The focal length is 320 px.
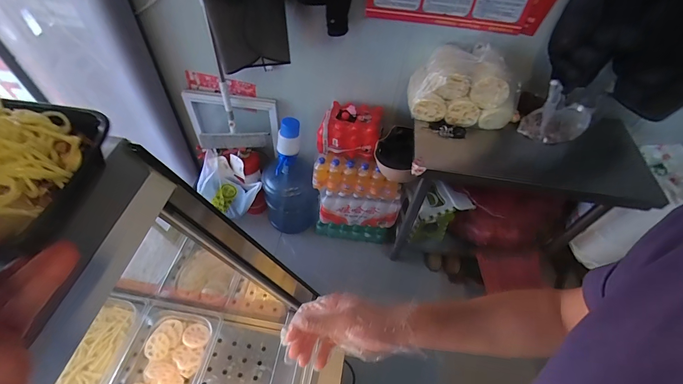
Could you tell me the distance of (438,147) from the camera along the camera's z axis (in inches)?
49.97

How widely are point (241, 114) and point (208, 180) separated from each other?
0.382 meters

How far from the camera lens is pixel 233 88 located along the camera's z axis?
143.8cm

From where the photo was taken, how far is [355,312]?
0.399m

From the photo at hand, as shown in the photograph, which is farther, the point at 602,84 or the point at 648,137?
the point at 648,137

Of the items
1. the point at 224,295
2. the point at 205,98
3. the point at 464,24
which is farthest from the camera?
the point at 205,98

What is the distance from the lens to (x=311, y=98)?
1.510m

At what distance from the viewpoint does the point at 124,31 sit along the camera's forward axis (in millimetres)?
1172

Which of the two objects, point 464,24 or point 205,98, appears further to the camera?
point 205,98

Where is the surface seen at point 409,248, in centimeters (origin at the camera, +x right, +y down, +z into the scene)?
(35.1, 28.9, 167.1)

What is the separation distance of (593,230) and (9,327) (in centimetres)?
181.2

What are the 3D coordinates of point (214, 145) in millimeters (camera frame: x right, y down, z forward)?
(-601, -221, 1533)

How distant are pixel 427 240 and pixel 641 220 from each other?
865 millimetres

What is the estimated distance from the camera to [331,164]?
140.9 centimetres

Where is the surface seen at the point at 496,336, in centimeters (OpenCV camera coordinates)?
(20.9, 19.5, 43.7)

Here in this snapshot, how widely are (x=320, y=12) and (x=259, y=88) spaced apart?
49.7 cm

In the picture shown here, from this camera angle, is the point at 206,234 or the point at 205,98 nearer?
the point at 206,234

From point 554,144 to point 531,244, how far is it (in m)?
0.510

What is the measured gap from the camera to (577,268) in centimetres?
153.8

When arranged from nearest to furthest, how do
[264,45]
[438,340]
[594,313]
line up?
[594,313], [438,340], [264,45]

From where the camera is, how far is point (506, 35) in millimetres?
1289

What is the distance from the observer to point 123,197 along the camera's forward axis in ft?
1.032

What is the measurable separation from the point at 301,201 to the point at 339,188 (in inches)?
9.80
